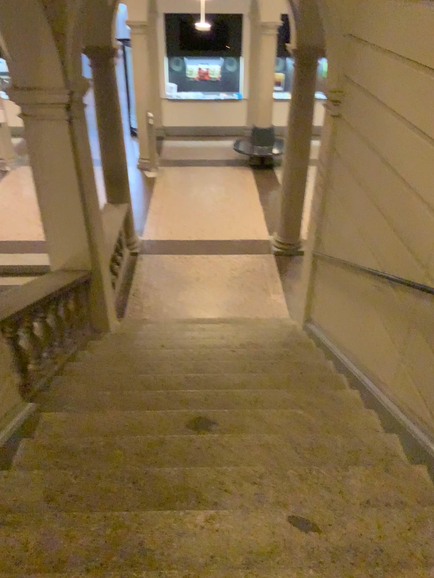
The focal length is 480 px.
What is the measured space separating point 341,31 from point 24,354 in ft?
11.6

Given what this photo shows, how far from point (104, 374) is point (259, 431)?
161cm

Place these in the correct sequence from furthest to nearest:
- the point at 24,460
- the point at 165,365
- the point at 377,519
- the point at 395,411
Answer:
the point at 165,365 → the point at 395,411 → the point at 24,460 → the point at 377,519

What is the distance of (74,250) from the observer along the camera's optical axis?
15.7 feet

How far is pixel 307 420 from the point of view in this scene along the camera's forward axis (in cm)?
308

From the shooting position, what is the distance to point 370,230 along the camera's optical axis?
3.32 metres

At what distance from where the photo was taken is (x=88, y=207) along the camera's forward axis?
4.66m

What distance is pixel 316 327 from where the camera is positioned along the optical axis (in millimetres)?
4918

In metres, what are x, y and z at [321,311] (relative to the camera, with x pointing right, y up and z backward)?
(1.03, -0.28, -4.73)

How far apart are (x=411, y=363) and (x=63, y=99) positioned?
337 centimetres

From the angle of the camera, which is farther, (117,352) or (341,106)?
(117,352)

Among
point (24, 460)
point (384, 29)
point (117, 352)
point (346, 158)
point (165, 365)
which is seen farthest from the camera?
point (117, 352)

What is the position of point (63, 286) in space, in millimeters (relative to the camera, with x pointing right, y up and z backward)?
(-1275, -33, -4016)

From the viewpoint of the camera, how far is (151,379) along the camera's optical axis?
3.88 metres

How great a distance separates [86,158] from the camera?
453cm

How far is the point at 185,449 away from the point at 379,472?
1037mm

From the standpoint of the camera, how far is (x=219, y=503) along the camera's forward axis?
2189mm

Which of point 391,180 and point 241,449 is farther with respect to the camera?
point 391,180

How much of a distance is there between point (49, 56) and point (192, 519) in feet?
11.5

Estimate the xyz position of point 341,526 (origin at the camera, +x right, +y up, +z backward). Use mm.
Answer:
(537, -1044, -2061)

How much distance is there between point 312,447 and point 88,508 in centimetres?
125

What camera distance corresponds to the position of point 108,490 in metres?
2.31

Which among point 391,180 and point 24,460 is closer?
point 24,460
